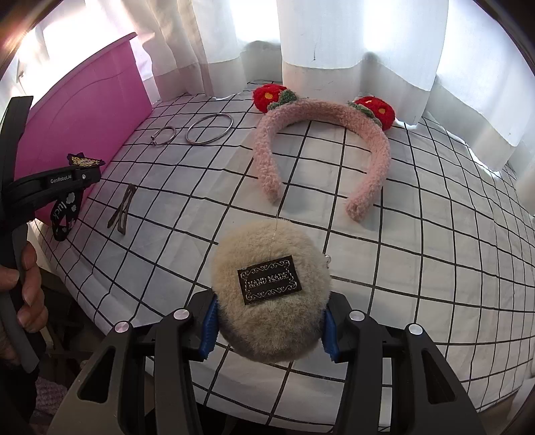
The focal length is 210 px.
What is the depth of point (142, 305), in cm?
15.2
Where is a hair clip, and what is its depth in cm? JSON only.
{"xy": [122, 208], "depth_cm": 21.1}
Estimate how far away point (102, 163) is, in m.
0.180
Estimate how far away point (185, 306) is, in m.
0.151
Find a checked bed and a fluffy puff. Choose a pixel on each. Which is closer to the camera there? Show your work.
Checked bed: pixel (417, 267), depth ≈ 14.4 cm
Fluffy puff: pixel (267, 294), depth ≈ 8.8 cm
Comparison: 8.8 < 14.4
Answer: fluffy puff
